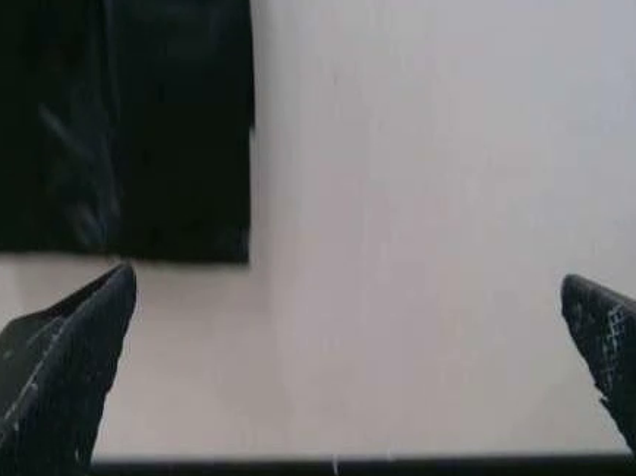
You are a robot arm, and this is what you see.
Query: For this image, determine the depth of point column 139, row 18.
(a) 43.1 cm
(b) 87.1 cm
Result: a
Query: Point column 453, row 138 and point column 74, row 139: which of them is farther from the lens?
(a) point column 453, row 138
(b) point column 74, row 139
Result: a
Query: How much extra depth does point column 368, row 243 have over point column 10, row 19?
(a) 4.1 cm
(b) 11.6 cm
(c) 6.9 cm
(d) 2.5 cm
Result: b
Query: Estimate how far point column 453, row 138 lies from point column 10, row 19 in the physical scene.
(a) 66.4 cm
(b) 45.3 cm
Result: b
Query: In this photo, does point column 175, row 188 lie less than 60 cm from the point the shot was taken from?
(a) No
(b) Yes
Result: b
Query: Does the gap between the lens and point column 327, row 28 exceed 36 cm?
(a) Yes
(b) No
Result: a
Query: how far between point column 139, row 18 and point column 175, row 188
(a) 18.2 cm
(b) 12.1 cm
Result: b
Query: How much is the distance from point column 74, row 139 to point column 327, row 28?
(a) 43.9 cm
(b) 26.7 cm
Result: b
